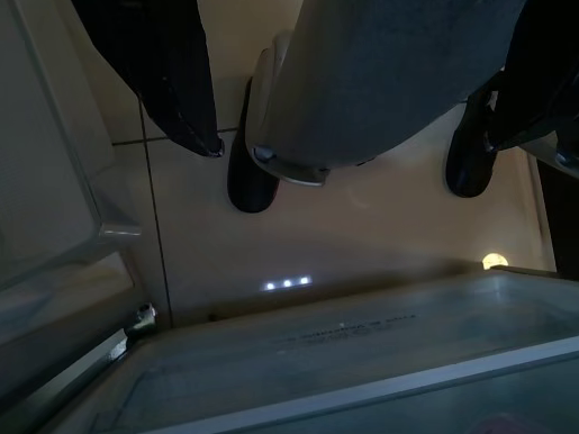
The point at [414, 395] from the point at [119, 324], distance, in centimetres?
Looks like 28 centimetres.
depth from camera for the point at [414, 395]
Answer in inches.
It's about 13 inches away.
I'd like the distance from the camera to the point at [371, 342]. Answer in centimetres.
Looks like 43 centimetres.
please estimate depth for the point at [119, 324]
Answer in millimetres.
Maybe 445 millimetres.
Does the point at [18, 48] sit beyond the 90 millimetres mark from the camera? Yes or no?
Yes
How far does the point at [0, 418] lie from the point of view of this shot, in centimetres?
The camera is 23 centimetres from the point at [0, 418].
